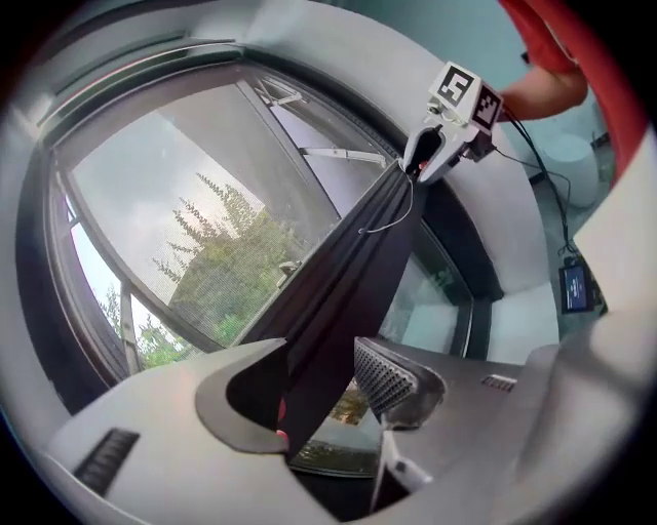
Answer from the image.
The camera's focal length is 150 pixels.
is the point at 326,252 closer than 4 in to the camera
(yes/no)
no

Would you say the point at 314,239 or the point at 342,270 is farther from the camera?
In terms of distance to the camera, between the point at 314,239 and the point at 342,270 the larger belongs to the point at 314,239.

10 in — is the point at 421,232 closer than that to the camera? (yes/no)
no

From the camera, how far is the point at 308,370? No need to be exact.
The point at 308,370 is at a depth of 5 in.

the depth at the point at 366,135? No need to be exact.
The distance from the camera to the point at 366,135 is 14 in.

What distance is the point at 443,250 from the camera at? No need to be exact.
Along the camera's viewing axis, the point at 443,250 is 20 in out.

